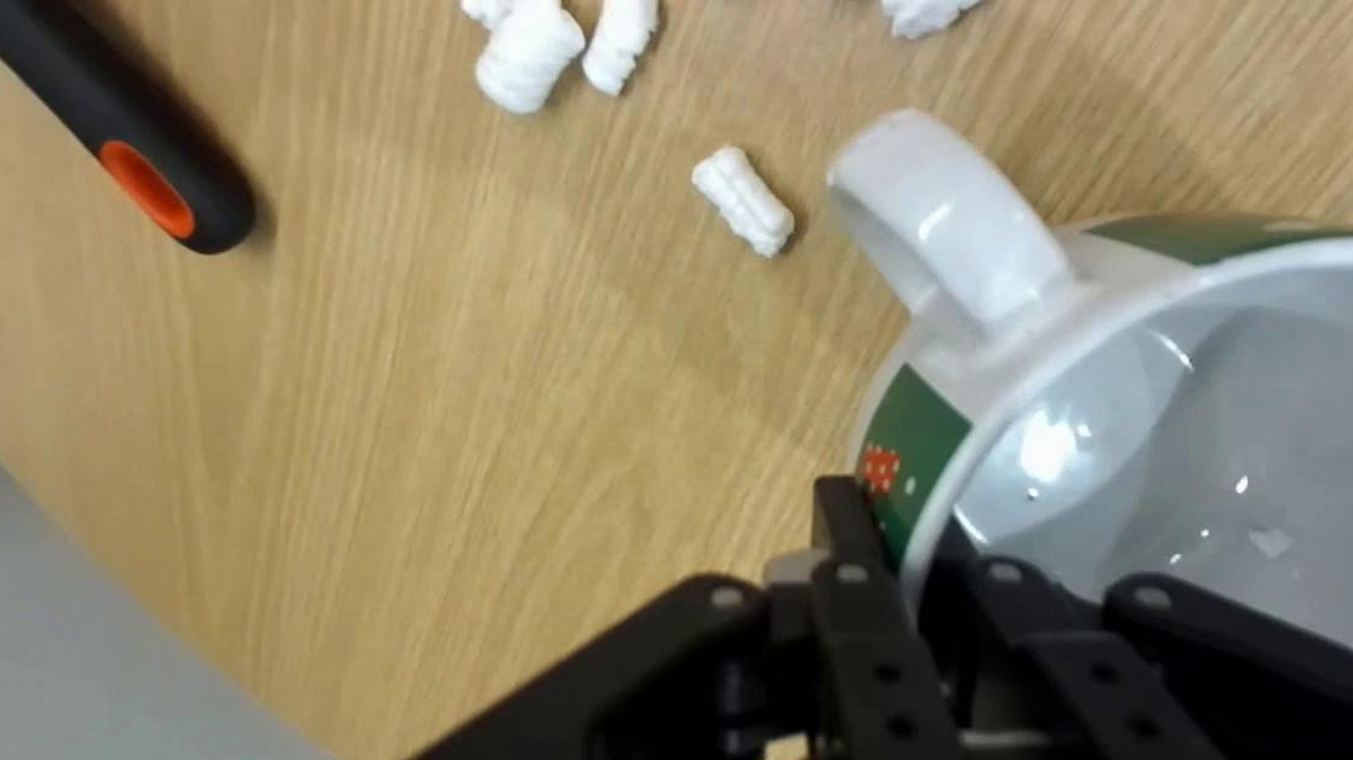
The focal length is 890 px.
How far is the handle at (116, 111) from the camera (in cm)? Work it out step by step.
Actual size ~ 3.0 cm
Endpoints: (84, 143), (148, 81)
Apparent size = sqrt((148 - 84)**2 + (143 - 81)**2) = 89 px
Distance from the camera = focal length * actual size / apparent size = 890 * 3.0 / 89 = 30.0 cm
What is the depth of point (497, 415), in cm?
32.5
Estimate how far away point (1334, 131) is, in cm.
18.0
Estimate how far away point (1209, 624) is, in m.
0.11
